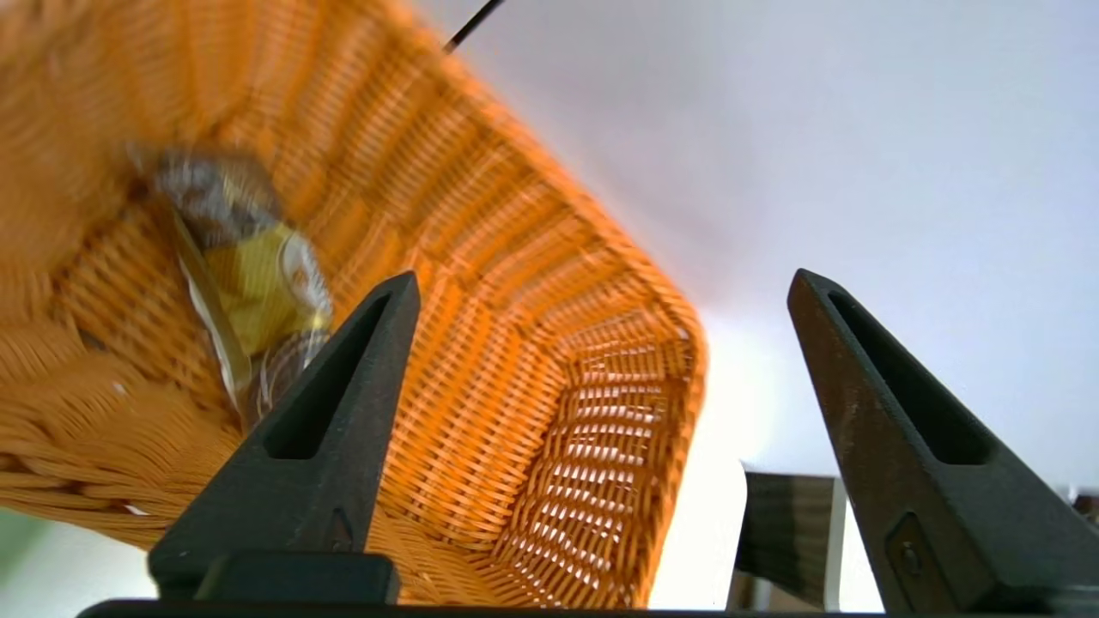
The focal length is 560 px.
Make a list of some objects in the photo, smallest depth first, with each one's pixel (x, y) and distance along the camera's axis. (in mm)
yellow snack package: [258, 287], 208 mm
orange wicker basket: [551, 393], 328 mm

